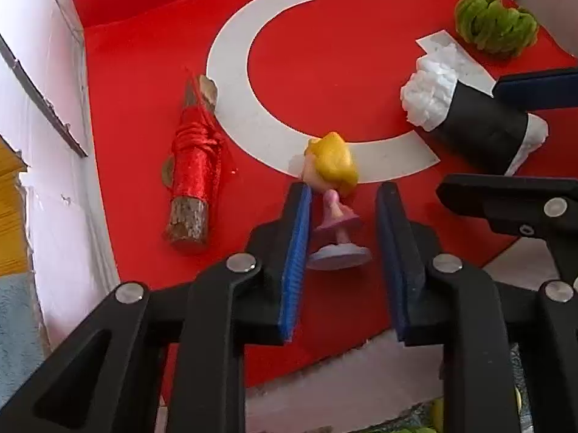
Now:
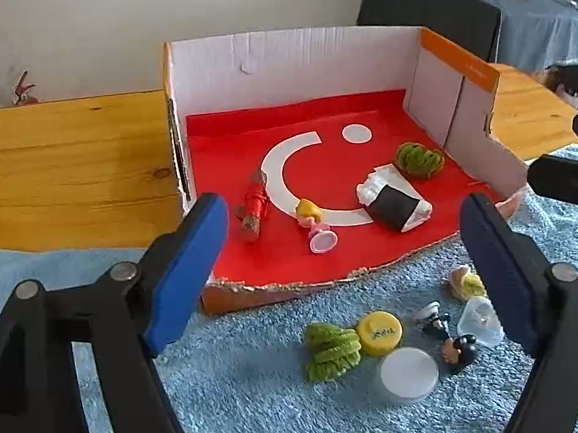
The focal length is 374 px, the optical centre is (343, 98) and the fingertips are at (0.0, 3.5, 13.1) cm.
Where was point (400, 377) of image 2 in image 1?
out of view
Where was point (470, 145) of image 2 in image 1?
[568, 1]
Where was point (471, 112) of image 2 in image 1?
out of view
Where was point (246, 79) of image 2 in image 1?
out of view
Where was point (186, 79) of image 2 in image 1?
out of view
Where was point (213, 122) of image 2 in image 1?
out of view
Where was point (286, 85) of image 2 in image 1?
out of view
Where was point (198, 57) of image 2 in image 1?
out of view
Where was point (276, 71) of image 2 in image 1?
out of view
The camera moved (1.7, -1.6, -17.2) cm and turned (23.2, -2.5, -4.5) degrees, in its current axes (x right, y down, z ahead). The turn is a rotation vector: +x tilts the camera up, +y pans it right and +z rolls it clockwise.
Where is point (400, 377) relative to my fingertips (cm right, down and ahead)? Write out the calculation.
Match in image 1: out of view, so can't triangulate
Depth by eye ≈ 17.6 cm
Right of the camera ≈ 3.5 cm
Down from the camera ≈ 16.7 cm
Offset = (right, down, depth) − fingertips = (3.5, 16.7, 17.6) − (0.0, 3.5, 13.1) = (3.5, 13.2, 4.5) cm
Is that point where the fingertips would close? no
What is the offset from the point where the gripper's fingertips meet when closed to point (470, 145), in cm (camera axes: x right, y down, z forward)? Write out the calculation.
Match in image 1: (568, 1)
Lens distortion: too large to triangulate
Depth by eye ≈ 36.5 cm
Right of the camera ≈ 13.1 cm
Down from the camera ≈ 4.8 cm
Offset = (right, down, depth) − fingertips = (13.1, 4.8, 36.5) − (0.0, 3.5, 13.1) = (13.1, 1.3, 23.4) cm
Is that point where the fingertips would close? no
